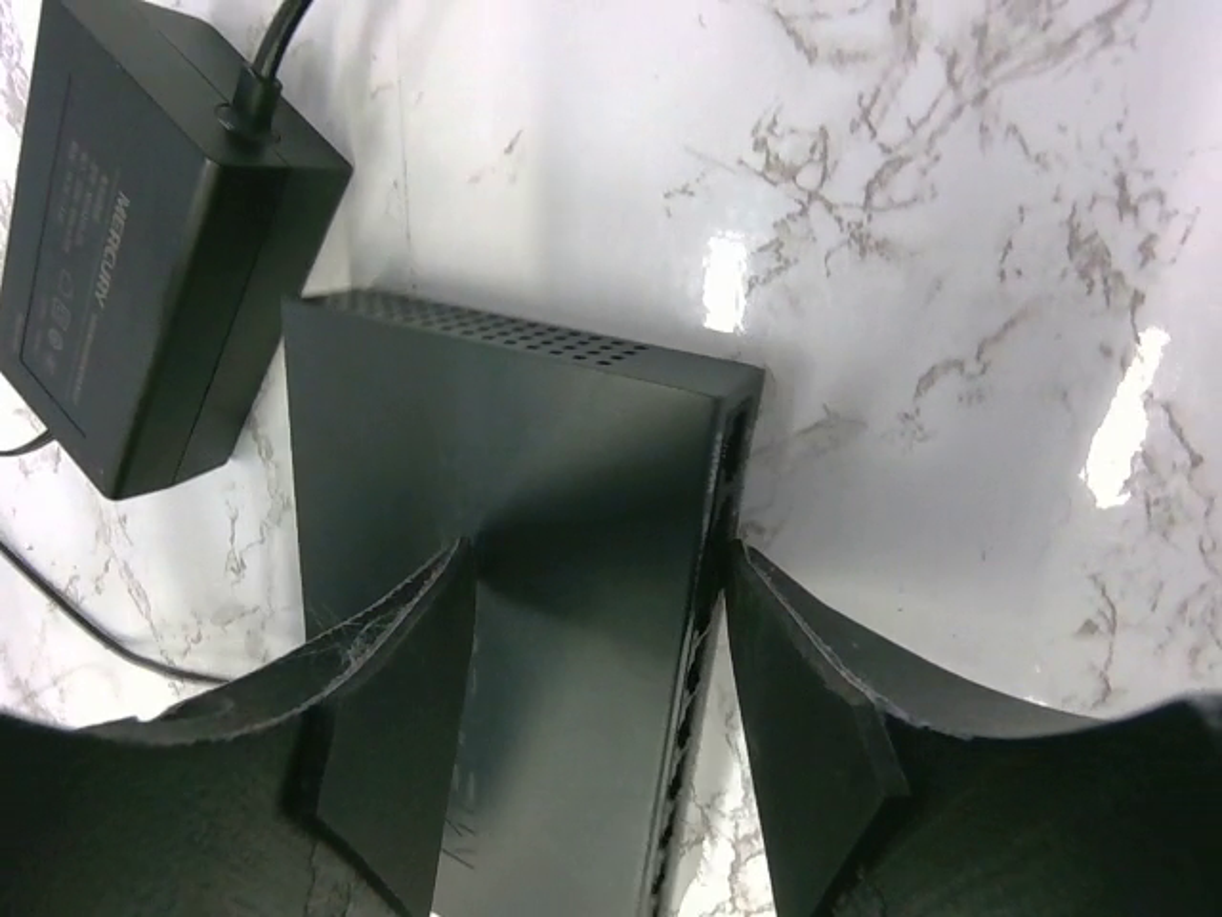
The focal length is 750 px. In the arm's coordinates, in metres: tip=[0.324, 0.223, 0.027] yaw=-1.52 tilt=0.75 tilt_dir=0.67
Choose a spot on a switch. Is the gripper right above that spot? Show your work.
Switch: at (554, 440)
Spot straight below the gripper: (597, 564)
Offset right in the picture ≈ -0.004 m
Offset up in the picture ≈ 0.027 m
Picture right, in the arm's axes = (cos(yaw), sin(yaw)) = (cos(-1.52), sin(-1.52)) = (0.051, -0.999)
Picture up, in the arm's axes = (-sin(yaw), cos(yaw)) = (0.999, 0.051)
Move = offset right × picture right + offset up × picture up = -0.004 × (0.051, -0.999) + 0.027 × (0.999, 0.051) = (0.027, 0.005) m
New position = tip + move = (0.324, 0.223) + (0.027, 0.005) = (0.351, 0.228) m
Length of the move = √(0.027² + 0.005²) = 0.027 m
Lined up (within 0.02 m)? 0.027 ≥ 0.02, so no
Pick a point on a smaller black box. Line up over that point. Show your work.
Smaller black box: at (153, 268)
Spot straight below the gripper: (597, 564)
Offset right in the picture ≈ -0.095 m
Offset up in the picture ≈ 0.058 m
Picture right, in the arm's axes = (cos(yaw), sin(yaw)) = (cos(-1.52), sin(-1.52)) = (0.051, -0.999)
Picture up, in the arm's axes = (-sin(yaw), cos(yaw)) = (0.999, 0.051)
Move = offset right × picture right + offset up × picture up = -0.095 × (0.051, -0.999) + 0.058 × (0.999, 0.051) = (0.053, 0.098) m
New position = tip + move = (0.324, 0.223) + (0.053, 0.098) = (0.377, 0.321) m
Length of the move = √(0.053² + 0.098²) = 0.111 m
Lined up before moving (within 0.02 m)? 0.111 ≥ 0.02, so no
